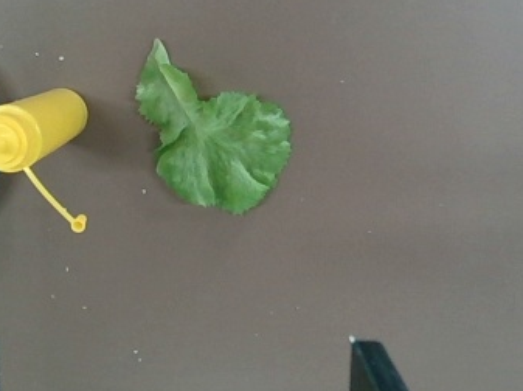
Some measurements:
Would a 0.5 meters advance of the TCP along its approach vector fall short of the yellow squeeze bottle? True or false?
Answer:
false
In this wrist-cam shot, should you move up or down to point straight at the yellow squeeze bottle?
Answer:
up
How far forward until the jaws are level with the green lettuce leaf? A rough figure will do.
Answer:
approximately 0.38 meters
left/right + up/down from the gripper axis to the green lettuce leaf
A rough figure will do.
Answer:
0.02 meters right / 0.00 meters up
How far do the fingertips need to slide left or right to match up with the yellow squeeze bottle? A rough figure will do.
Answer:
0.12 meters left
